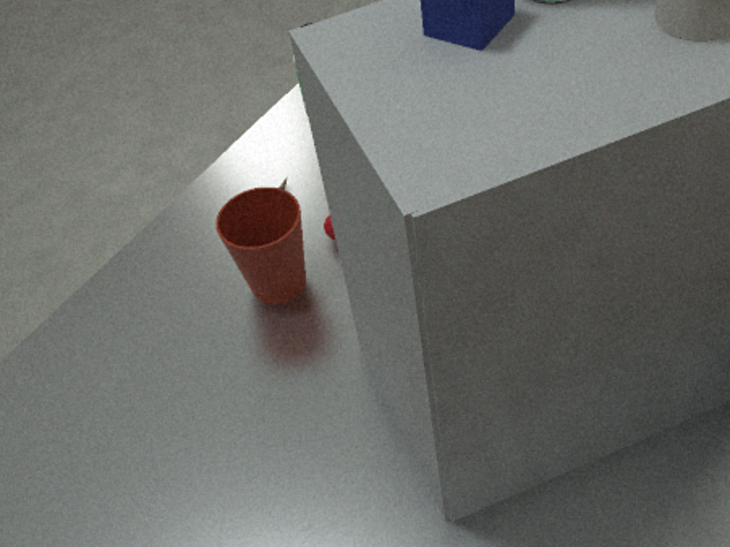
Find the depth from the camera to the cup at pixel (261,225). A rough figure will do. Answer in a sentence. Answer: It's about 98 cm away.
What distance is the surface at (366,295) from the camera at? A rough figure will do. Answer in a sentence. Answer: It's about 74 cm away.
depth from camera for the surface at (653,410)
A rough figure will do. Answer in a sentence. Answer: It's roughly 78 cm from the lens.
